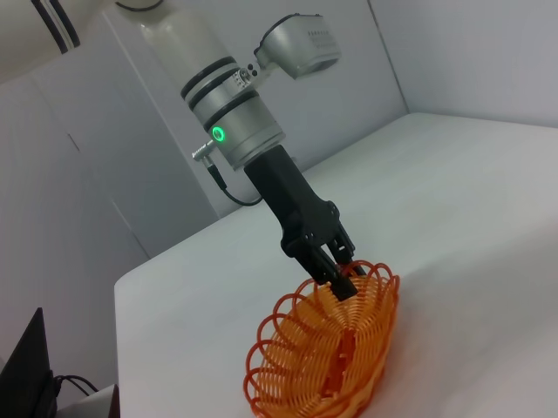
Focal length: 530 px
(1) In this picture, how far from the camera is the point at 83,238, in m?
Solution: 1.229
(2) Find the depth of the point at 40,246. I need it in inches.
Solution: 47.3
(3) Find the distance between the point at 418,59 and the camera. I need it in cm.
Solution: 82.1
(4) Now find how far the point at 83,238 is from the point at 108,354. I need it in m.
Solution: 0.320
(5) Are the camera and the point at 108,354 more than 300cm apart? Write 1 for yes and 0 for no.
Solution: 0
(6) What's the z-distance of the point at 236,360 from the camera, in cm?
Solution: 51.0
